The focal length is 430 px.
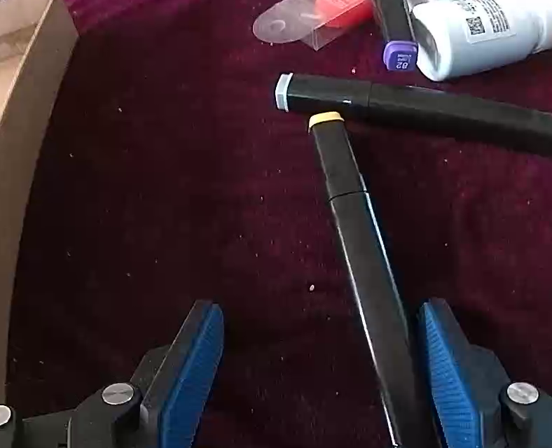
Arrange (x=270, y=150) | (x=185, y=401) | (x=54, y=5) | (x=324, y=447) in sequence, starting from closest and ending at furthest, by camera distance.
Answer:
(x=185, y=401)
(x=324, y=447)
(x=270, y=150)
(x=54, y=5)

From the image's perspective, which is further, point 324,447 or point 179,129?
point 179,129

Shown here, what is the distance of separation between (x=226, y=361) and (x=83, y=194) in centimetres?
8.9

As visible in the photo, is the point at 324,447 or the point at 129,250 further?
the point at 129,250

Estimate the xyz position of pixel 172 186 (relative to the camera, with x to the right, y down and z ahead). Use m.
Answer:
(-0.038, -0.013, 0.154)

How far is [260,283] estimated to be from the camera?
132 mm

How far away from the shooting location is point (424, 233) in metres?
0.132

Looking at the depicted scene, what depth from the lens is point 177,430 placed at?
78 mm

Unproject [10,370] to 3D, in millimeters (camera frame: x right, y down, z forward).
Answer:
(-96, 53, 127)

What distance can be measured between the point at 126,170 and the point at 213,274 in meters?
0.059

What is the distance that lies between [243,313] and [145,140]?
0.276ft

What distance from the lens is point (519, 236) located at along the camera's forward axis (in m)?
0.126

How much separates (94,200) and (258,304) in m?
0.077

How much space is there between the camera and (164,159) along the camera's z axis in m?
0.161

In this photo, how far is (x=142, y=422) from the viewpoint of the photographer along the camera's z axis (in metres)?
0.074

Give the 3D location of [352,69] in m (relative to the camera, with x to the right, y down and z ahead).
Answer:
(0.031, -0.065, 0.171)

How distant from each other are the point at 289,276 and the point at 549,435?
0.289ft

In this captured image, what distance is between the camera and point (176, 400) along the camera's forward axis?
0.266 ft

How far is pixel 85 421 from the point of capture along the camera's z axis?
0.070 meters

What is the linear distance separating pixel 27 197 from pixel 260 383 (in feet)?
0.397

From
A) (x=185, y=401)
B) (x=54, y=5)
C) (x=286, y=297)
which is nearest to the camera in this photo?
(x=185, y=401)

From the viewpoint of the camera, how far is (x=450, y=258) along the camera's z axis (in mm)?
127

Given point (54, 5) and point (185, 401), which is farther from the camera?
point (54, 5)
